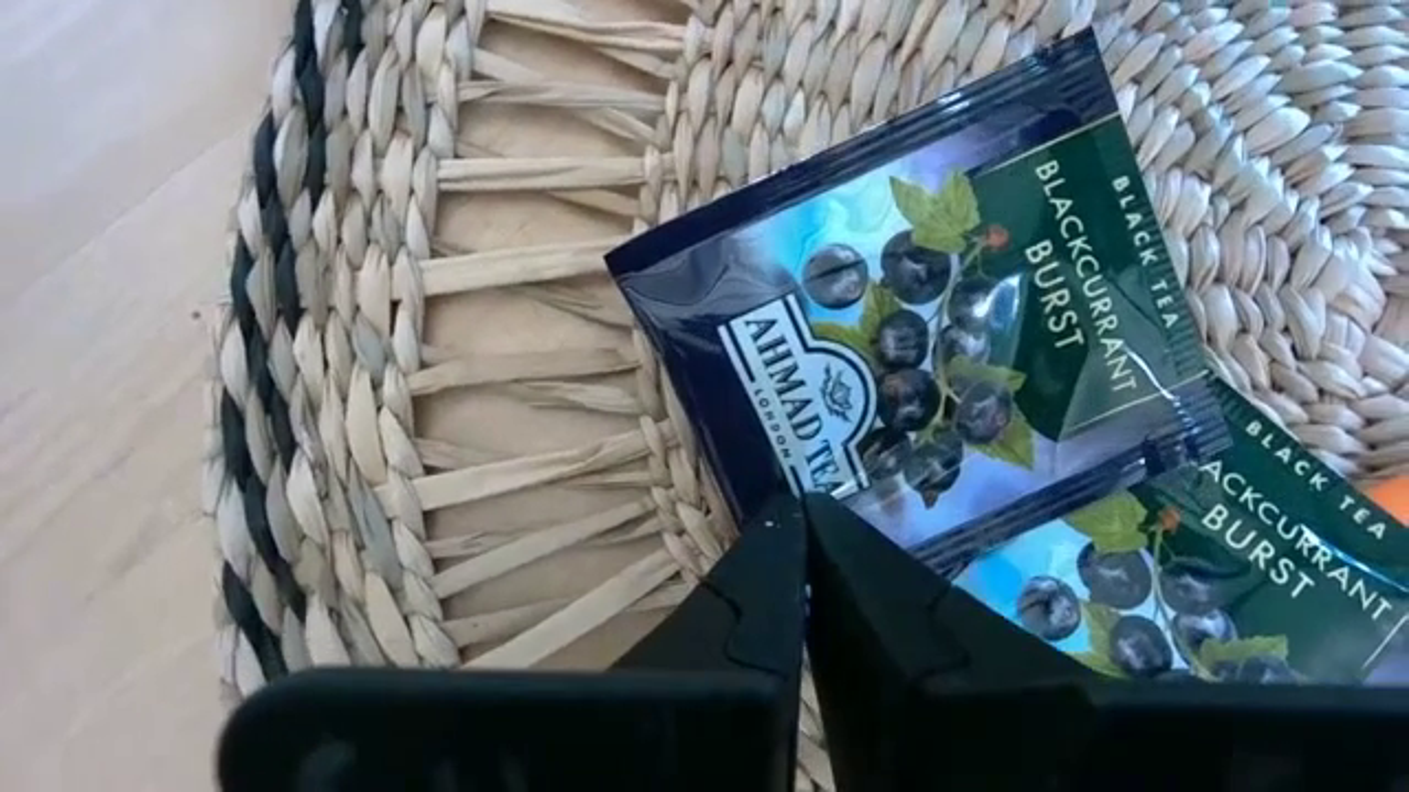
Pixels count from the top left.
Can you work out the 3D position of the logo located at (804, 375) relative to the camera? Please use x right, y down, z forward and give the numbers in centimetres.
(1.3, -0.4, 10.2)
